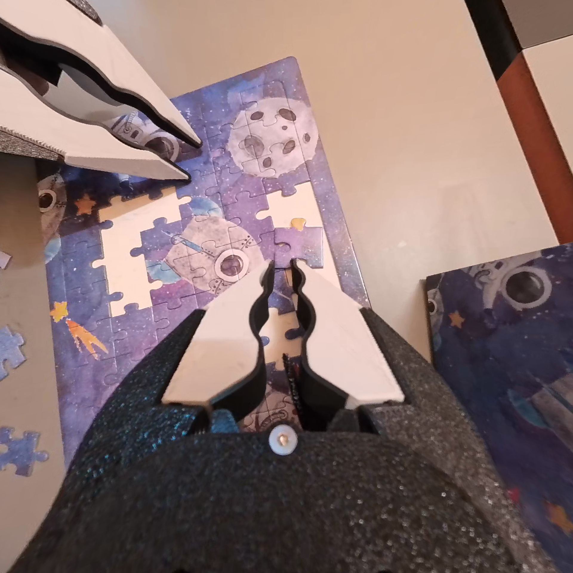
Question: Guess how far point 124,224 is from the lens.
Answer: ~17.4 centimetres

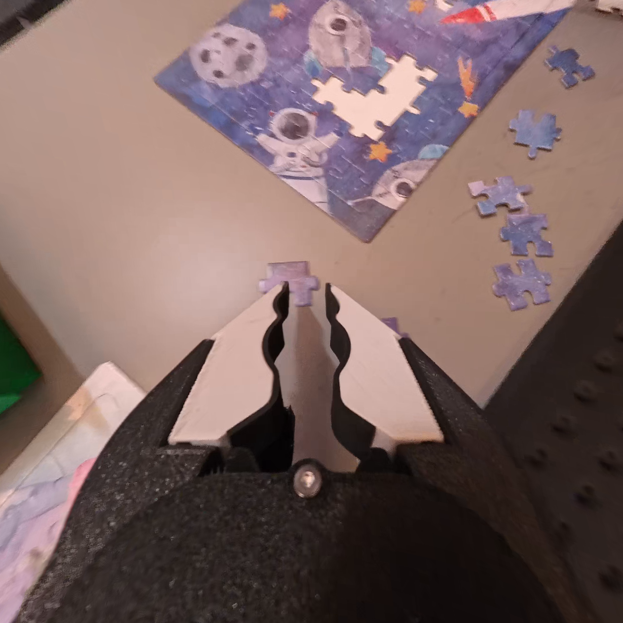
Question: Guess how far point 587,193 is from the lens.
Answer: ~18.7 centimetres

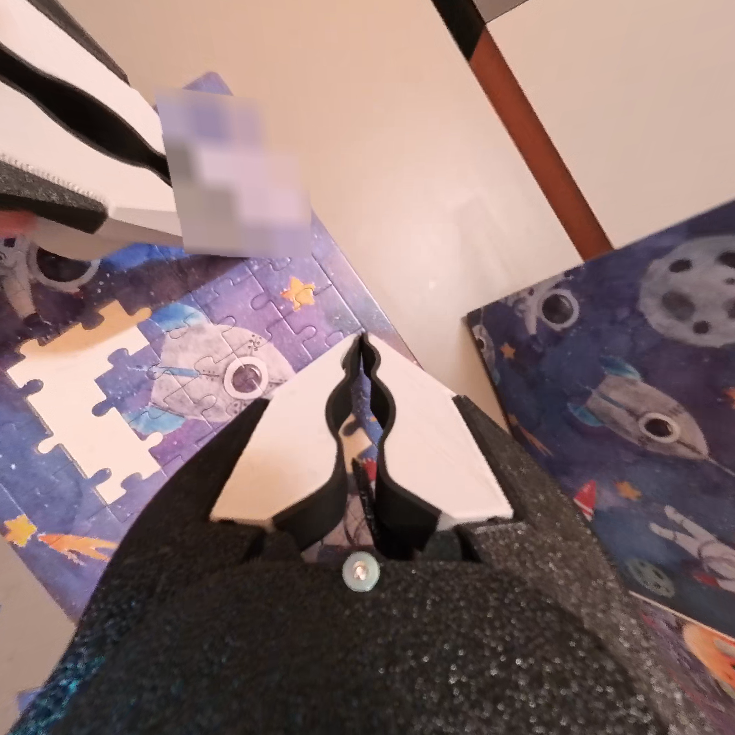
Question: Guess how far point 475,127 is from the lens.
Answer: ~17.8 centimetres

